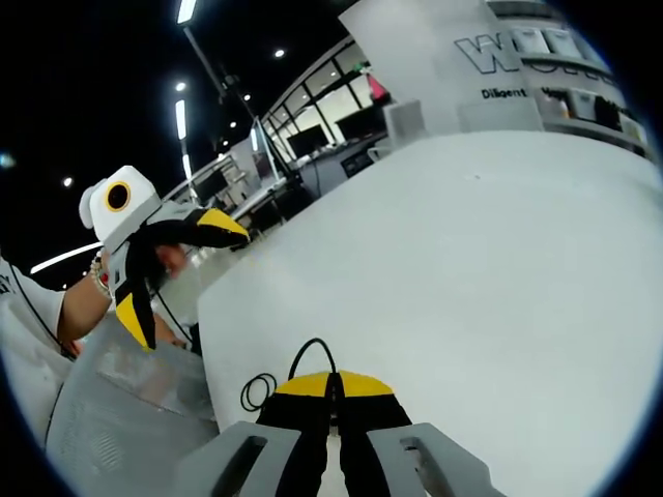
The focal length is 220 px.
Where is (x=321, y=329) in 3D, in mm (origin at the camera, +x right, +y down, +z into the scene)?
(-14, 75, 240)

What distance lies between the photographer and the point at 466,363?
134mm

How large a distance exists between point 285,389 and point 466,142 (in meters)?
0.864

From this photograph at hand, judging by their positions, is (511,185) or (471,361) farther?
(511,185)

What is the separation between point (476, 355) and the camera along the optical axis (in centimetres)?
13.5

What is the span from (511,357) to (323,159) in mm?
2210

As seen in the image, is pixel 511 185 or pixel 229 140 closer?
pixel 511 185

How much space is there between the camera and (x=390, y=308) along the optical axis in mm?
220

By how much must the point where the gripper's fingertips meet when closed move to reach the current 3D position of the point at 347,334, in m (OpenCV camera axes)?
(0.010, 0.012, 0.092)

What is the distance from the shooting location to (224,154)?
14.269 ft

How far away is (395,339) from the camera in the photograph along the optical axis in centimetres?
18.7

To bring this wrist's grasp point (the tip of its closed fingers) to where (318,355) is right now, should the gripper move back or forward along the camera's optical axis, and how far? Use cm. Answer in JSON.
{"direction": "forward", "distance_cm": 8.6}

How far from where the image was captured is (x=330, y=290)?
0.289 metres

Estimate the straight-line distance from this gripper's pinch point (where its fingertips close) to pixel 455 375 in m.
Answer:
0.091

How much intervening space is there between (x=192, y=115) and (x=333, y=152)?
276.4cm

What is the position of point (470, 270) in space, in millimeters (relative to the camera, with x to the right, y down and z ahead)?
(146, 8, 203)

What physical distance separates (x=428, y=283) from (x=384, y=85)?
2418 millimetres

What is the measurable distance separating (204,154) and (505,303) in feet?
18.377

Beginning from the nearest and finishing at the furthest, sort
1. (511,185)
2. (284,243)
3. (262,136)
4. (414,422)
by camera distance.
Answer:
(414,422) < (511,185) < (284,243) < (262,136)

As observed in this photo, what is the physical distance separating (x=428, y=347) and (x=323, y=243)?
0.949ft

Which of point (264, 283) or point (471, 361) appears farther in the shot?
point (264, 283)

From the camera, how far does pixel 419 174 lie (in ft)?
1.641

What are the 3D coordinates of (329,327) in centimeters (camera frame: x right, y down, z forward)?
(-0.5, 7.2, 23.6)

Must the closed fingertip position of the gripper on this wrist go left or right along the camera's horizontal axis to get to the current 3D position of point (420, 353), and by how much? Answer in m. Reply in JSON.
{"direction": "right", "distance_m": 0.068}

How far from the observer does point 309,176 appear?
88.13 inches

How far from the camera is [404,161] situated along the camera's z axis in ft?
2.185

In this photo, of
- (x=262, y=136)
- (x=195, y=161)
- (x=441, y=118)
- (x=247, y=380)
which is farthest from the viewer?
(x=195, y=161)
